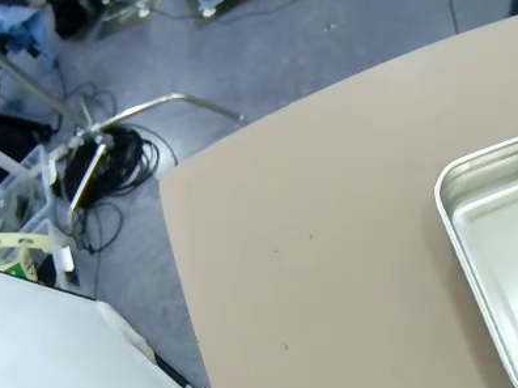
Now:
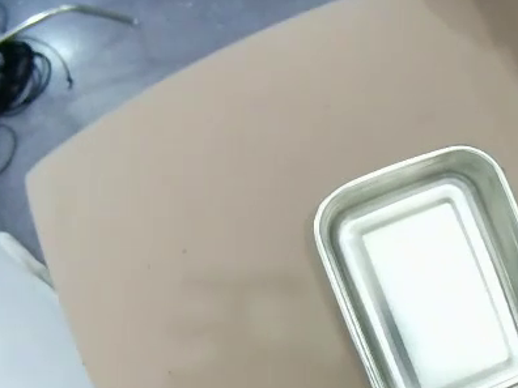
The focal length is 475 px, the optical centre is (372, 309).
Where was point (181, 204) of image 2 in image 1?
[309, 197]
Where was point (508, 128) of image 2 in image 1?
out of view
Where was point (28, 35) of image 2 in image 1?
[137, 124]
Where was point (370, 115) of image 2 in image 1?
[475, 124]
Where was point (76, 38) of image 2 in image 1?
[184, 129]
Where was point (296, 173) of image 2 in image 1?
[413, 170]
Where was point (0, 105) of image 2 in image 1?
[108, 185]
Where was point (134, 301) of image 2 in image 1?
[256, 281]
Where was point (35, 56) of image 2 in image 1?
[144, 143]
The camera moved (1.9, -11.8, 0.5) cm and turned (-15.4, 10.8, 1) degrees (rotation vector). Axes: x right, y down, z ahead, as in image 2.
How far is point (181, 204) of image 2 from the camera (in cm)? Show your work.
Match in image 1: (309, 197)
Lens distortion: too large to triangulate
Depth by eye ~ 34.7 cm
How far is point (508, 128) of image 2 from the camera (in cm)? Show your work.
Match in image 1: out of view, so can't triangulate
Depth by eye ~ 34.1 cm
